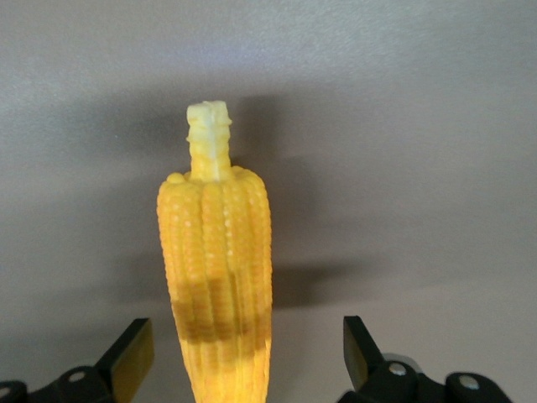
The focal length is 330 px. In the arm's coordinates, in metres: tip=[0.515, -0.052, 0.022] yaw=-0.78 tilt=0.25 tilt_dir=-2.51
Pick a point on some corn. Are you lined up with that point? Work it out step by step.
Corn: pixel (213, 213)
Going straight down, the gripper lands at: (249, 321)
Error right in the image ≈ -0.010 m
Error up in the image ≈ 0.065 m
Image right, in the arm's axes = (cos(yaw), sin(yaw)) = (cos(-0.78), sin(-0.78)) = (0.711, -0.703)
Image up, in the arm's axes = (-sin(yaw), cos(yaw)) = (0.703, 0.711)
Move = error right · image right + error up · image up = -0.010 · (0.711, -0.703) + 0.065 · (0.703, 0.711) = (0.039, 0.053) m
Goal = tip + move = (0.515, -0.052) + (0.039, 0.053) = (0.554, 0.001) m
Length of the move = √(0.039² + 0.053²) = 0.066 m
Lined up (within 0.02 m)? 0.066 ≥ 0.02, so no
